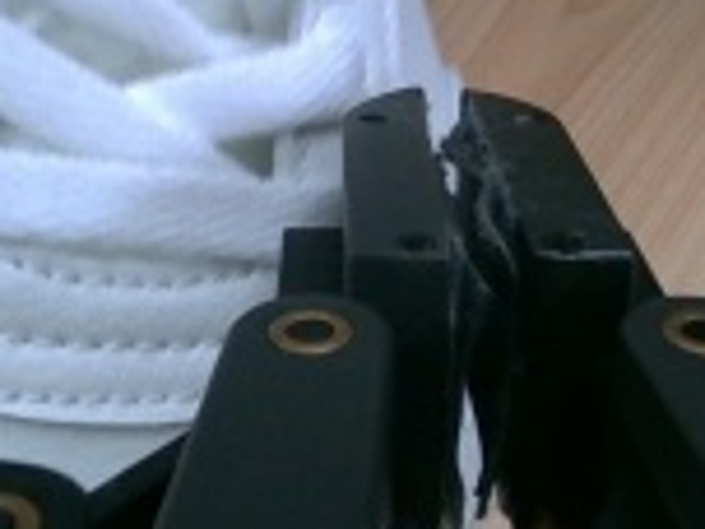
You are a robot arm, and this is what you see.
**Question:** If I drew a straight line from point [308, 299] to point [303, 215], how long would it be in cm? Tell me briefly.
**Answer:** Just about 4.1cm.

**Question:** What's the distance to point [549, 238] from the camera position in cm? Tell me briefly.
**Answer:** 8.0cm, roughly.

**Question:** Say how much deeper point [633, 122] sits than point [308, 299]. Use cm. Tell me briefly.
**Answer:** 13.6cm behind.

